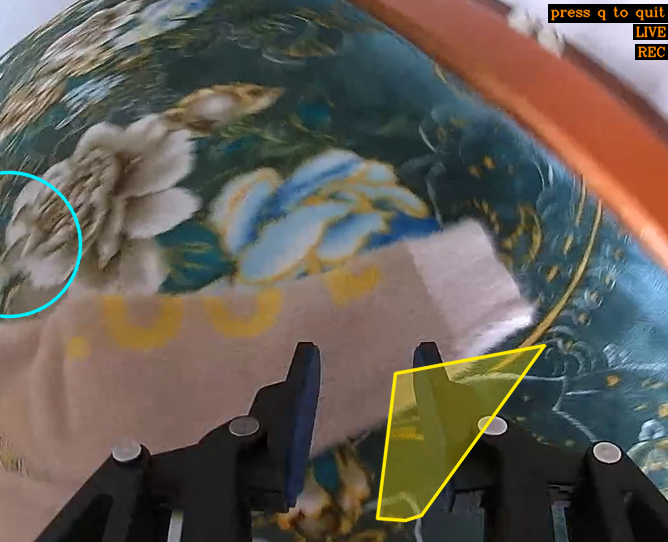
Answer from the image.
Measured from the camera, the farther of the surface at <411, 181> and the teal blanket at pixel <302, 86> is the teal blanket at pixel <302, 86>.
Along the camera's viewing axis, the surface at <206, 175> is 13.4 in out.
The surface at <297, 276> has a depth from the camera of 11.2 in.
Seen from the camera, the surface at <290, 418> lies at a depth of 3.3 in.
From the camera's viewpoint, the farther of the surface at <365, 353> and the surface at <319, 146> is the surface at <319, 146>.
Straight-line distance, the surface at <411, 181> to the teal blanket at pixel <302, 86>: 6.9 in.
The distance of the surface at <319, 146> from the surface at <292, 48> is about 7.2 in.
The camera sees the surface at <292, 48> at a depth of 16.5 in.
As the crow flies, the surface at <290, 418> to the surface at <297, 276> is 8.0 in.
